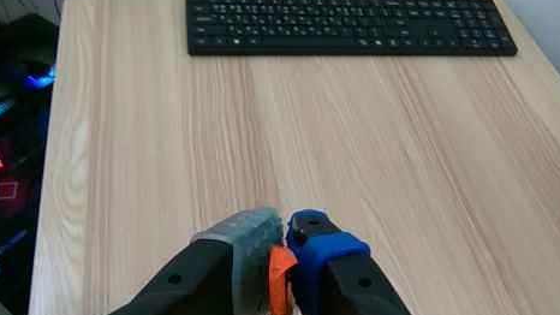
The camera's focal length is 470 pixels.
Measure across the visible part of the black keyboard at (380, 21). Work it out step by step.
Physical size ~ 41.2 cm
Edge pixels: (186, 20), (503, 22)
Size in the image = sqrt((503 - 186)**2 + (22 - 20)**2) = 317 px
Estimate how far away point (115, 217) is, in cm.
39.7
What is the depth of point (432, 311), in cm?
38.7
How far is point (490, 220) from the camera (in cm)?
45.1
